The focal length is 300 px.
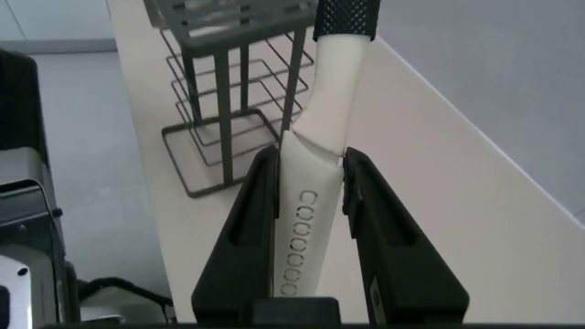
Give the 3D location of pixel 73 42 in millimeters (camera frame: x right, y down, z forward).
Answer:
(-1062, -593, 1445)

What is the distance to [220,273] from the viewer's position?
2.67 inches

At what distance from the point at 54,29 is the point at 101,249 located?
1.085 meters

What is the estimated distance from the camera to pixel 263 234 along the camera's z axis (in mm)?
79

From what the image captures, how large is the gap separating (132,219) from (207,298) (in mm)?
1167

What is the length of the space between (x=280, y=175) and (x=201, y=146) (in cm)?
29.4

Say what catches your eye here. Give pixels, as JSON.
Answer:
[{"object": "black textured band", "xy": [345, 16]}]

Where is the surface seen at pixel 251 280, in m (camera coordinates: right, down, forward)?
(-0.009, 0.026, 0.067)

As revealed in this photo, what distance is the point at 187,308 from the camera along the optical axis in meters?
0.273

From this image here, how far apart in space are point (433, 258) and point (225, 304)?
0.165 feet

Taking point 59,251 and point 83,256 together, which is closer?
point 59,251

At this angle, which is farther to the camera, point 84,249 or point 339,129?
point 84,249

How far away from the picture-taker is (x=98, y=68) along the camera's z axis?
1494 mm

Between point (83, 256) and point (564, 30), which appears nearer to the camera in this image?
point (564, 30)

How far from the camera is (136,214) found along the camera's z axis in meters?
1.090

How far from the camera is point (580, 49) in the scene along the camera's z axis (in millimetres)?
422

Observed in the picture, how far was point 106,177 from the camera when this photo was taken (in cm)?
116.7

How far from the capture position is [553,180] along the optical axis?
1.522 ft
